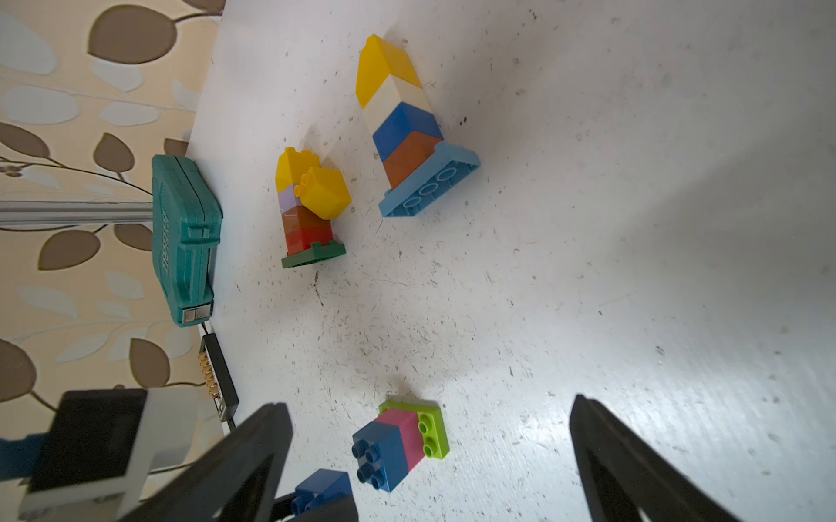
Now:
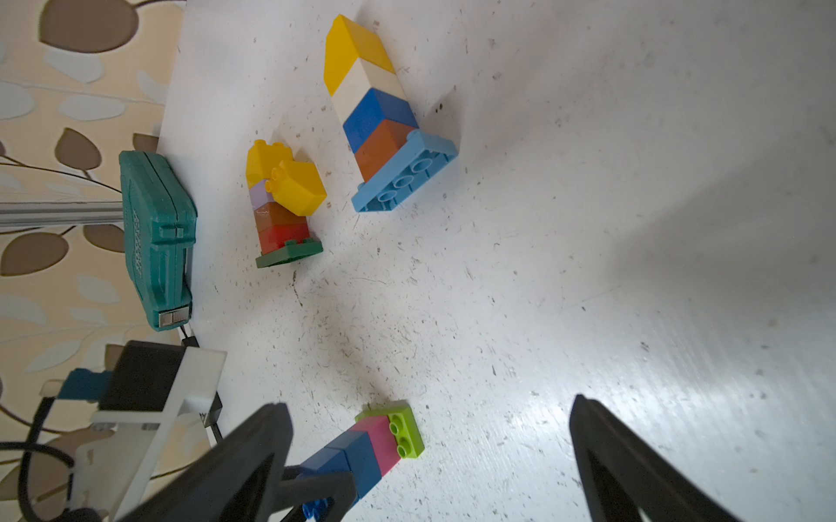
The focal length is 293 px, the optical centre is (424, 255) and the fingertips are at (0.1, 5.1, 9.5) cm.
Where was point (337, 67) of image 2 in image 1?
[369, 82]
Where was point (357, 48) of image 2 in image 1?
[389, 65]
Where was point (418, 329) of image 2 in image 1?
[437, 330]
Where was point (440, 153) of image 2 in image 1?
[464, 163]
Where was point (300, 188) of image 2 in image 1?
[327, 193]
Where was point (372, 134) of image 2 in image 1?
[401, 145]
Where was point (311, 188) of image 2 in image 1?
[337, 193]
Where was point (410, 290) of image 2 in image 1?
[431, 292]
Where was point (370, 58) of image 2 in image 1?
[400, 74]
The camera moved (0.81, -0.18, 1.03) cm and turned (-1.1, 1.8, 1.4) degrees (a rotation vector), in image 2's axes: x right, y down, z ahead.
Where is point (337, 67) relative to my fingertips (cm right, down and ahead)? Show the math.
Match in image 1: (369, 82)
Lens distortion: small
With the camera's turn undone = (369, 82) rotated by (1.1, -1.8, -1.4) degrees = (354, 75)
Parallax in x = 354 - 337 = 17 px
Pixels from centre = 354 - 424 = -70 px
Depth = (focal length × move right - pixels from centre × move ahead) / parallax = (293 × 0.81 - (-70) × 1.03) / 17 = (237.33 - (-72.1)) / 17 = 309.43 / 17 = 18.2 cm
Right of the camera ≈ -5.5 cm
Down from the camera ≈ -10.9 cm
Offset = (right, down, depth) - fingertips = (-5.5, -10.9, 18.2) - (0.1, 5.1, 9.5) = (-5.6, -16.0, 8.7) cm
Between the fingers? no
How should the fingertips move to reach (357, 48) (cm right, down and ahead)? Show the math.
Match in image 1: (389, 65)
Lens distortion: small
With the camera's turn undone = (389, 65) rotated by (1.1, -1.8, -1.4) degrees = (374, 57)
Parallax in x = 374 - 357 = 17 px
Pixels from centre = 374 - 424 = -50 px
Depth = (focal length × move right - pixels from centre × move ahead) / parallax = (293 × 0.81 - (-50) × 1.03) / 17 = (237.33 - (-51.5)) / 17 = 288.83 / 17 = 17.0 cm
Right of the camera ≈ -3.9 cm
Down from the camera ≈ -11.3 cm
Offset = (right, down, depth) - fingertips = (-3.9, -11.3, 17.0) - (0.1, 5.1, 9.5) = (-4.0, -16.4, 7.5) cm
Between the fingers? no
